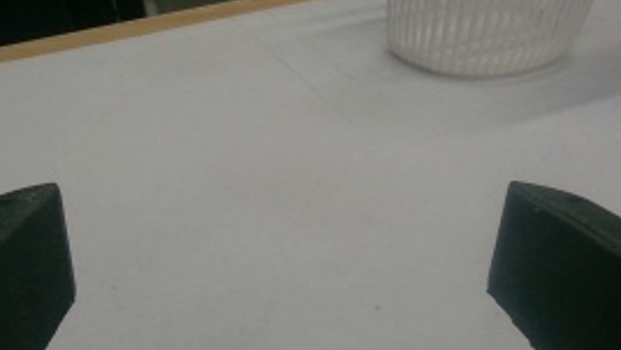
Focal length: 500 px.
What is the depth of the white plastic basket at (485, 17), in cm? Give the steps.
Physical size ~ 11.7 cm
Opposite edges: (388, 19), (582, 19)
Size in the image = 582 - 388 = 194 px
Distance = focal length * physical size / size in the image = 500 * 11.7 / 194 = 30.2 cm
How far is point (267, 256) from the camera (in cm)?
21.1
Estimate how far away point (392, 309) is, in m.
0.187
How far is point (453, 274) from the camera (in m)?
0.198
